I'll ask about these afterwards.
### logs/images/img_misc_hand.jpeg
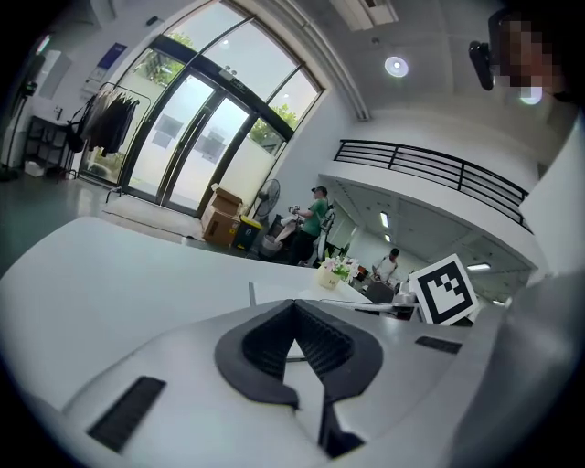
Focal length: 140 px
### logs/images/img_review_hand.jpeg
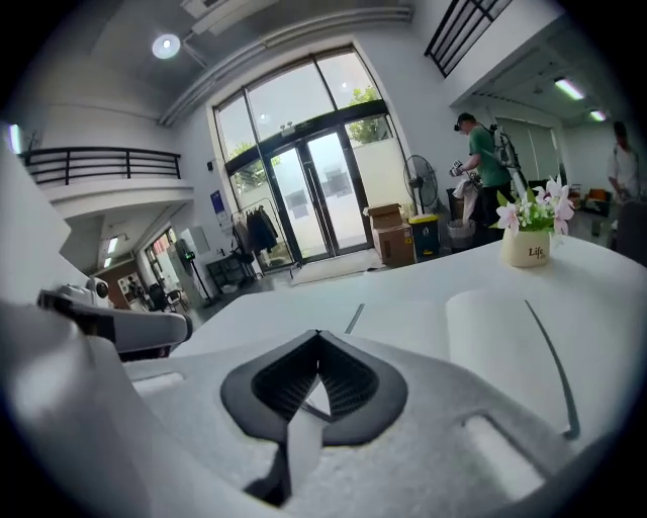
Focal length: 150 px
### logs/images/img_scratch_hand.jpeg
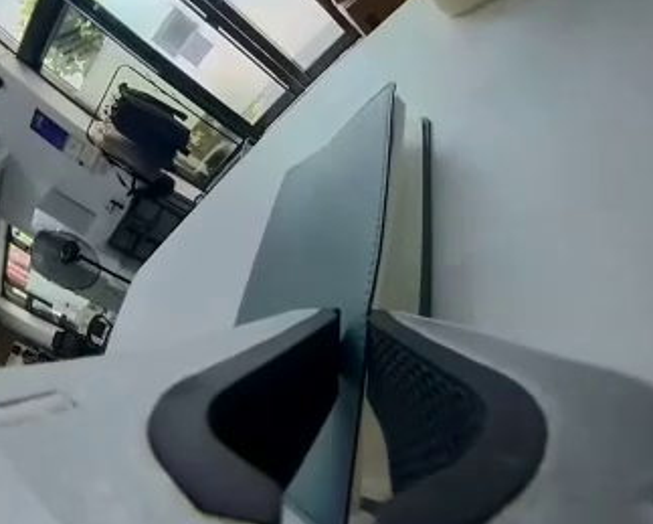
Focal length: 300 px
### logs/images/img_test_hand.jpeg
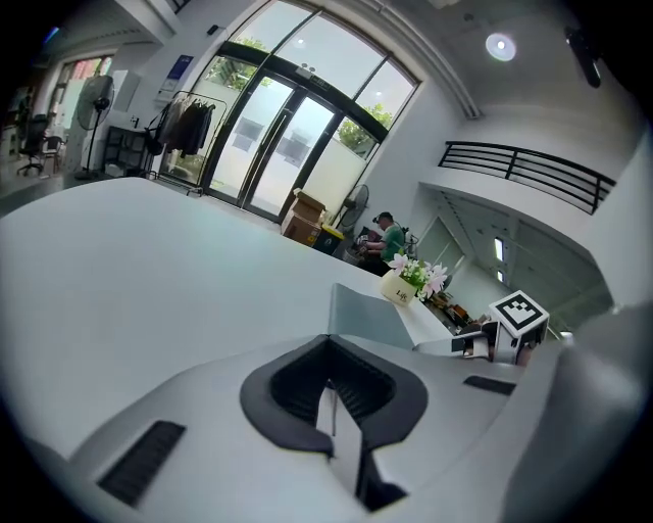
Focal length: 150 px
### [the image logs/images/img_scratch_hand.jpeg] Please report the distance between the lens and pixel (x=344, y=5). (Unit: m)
Measured from the camera, pixel (x=344, y=5) is 1.62 m away.

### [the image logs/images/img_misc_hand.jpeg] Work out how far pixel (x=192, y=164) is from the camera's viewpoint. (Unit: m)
In camera coordinates, pixel (x=192, y=164) has a depth of 2.05 m.

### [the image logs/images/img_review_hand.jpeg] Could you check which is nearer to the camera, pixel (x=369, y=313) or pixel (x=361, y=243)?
Between pixel (x=369, y=313) and pixel (x=361, y=243), the lens is nearest to pixel (x=369, y=313).

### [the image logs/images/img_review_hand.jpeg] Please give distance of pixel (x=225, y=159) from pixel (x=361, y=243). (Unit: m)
The straight-line distance between pixel (x=225, y=159) and pixel (x=361, y=243) is 3.57 m.

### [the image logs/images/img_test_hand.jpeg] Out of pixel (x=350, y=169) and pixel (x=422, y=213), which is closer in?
Of pixel (x=350, y=169) and pixel (x=422, y=213), the lower depth value goes to pixel (x=350, y=169).

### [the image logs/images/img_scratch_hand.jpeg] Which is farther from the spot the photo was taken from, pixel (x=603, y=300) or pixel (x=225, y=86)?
Comparing pixel (x=603, y=300) with pixel (x=225, y=86), the object at greater depth is pixel (x=225, y=86).

